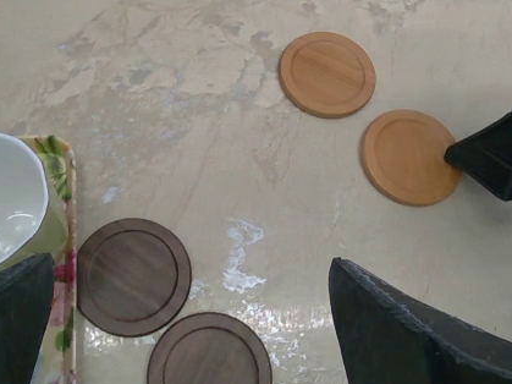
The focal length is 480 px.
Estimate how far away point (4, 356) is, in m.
0.112
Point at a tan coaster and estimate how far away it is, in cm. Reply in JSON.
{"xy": [326, 72], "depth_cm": 43.8}
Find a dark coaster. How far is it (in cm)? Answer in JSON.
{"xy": [210, 368], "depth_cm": 34.3}
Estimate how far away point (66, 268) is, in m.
0.356
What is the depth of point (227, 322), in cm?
35.4
